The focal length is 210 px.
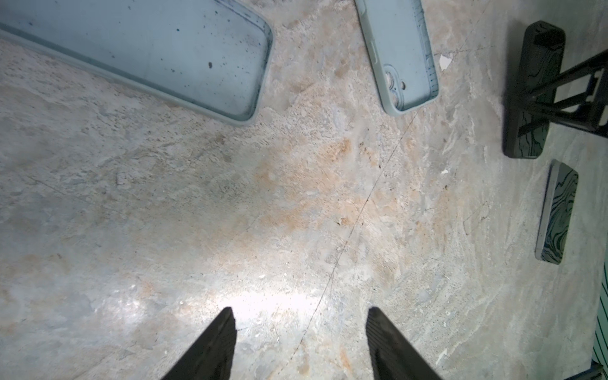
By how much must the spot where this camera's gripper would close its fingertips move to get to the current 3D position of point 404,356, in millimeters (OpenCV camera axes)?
(33, -5, -29)

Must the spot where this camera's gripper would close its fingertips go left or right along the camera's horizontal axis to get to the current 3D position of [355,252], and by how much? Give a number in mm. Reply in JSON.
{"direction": "right", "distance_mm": 53}

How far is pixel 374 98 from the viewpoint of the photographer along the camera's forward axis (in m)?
0.201

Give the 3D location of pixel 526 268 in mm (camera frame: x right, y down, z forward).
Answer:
(343, 102, 322)

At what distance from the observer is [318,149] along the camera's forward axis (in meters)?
0.180

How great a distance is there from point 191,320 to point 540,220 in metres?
0.491

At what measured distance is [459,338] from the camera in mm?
266

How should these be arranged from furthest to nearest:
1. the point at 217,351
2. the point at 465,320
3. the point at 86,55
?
the point at 465,320
the point at 86,55
the point at 217,351

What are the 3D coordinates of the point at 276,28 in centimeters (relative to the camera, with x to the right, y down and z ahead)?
(-1.7, -11.9, 16.3)

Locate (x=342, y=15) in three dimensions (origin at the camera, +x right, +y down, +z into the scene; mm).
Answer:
(37, -145, 184)

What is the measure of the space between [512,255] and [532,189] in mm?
99

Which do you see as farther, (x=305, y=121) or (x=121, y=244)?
(x=305, y=121)

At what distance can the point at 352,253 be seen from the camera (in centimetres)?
19.8

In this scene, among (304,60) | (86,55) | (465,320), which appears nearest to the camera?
(86,55)

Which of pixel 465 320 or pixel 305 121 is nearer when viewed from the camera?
pixel 305 121

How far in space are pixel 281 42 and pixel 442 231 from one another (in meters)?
0.247

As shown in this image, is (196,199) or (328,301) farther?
(328,301)

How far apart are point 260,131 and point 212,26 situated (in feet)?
0.231

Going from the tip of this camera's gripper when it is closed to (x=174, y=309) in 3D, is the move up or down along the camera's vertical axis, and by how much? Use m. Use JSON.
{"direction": "down", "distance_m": 0.021}

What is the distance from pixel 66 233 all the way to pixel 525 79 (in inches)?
18.23

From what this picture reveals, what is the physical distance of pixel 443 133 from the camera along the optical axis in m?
0.240

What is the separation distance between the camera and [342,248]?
7.61 inches

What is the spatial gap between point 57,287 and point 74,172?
62 millimetres

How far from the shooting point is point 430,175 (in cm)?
23.4

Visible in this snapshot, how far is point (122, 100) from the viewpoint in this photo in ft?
0.423

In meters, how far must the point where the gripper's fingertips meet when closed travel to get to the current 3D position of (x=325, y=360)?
0.133

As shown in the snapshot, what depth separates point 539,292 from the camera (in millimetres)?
342
